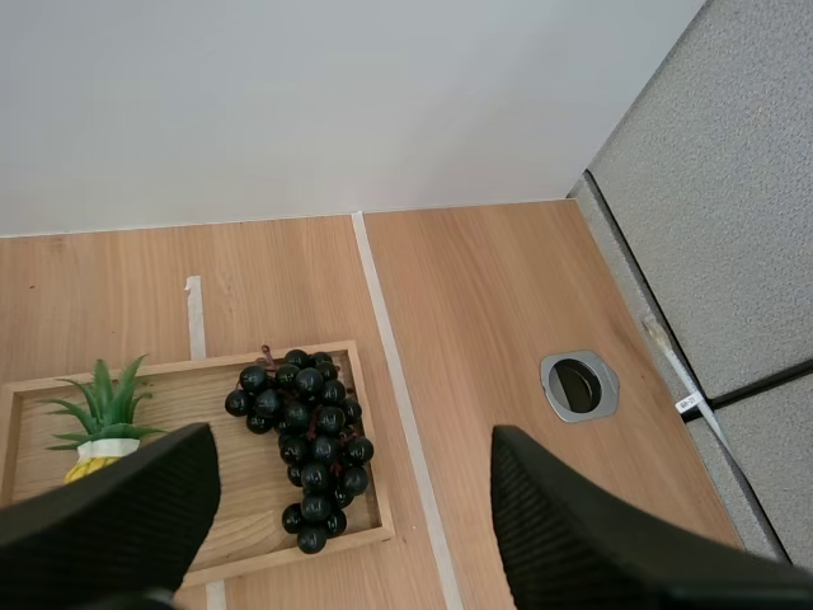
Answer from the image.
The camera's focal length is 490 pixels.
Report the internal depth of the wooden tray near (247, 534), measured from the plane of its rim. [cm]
1.6cm
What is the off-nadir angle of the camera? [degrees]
31 deg
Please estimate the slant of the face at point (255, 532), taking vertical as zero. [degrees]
89 deg
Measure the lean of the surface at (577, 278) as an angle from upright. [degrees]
90 deg
